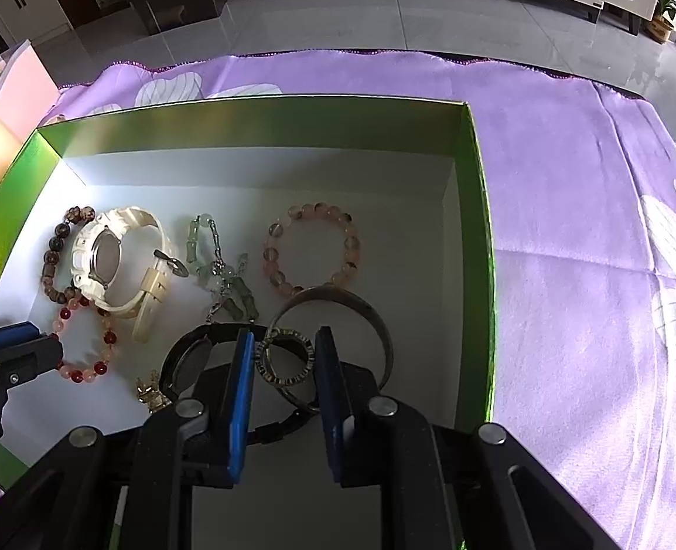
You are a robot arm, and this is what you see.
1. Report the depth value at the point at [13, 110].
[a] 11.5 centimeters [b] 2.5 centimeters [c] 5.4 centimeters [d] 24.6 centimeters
[d] 24.6 centimeters
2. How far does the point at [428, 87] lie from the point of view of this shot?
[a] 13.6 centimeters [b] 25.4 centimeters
[b] 25.4 centimeters
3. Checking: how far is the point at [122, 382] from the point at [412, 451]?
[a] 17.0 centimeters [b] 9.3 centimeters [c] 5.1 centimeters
[a] 17.0 centimeters
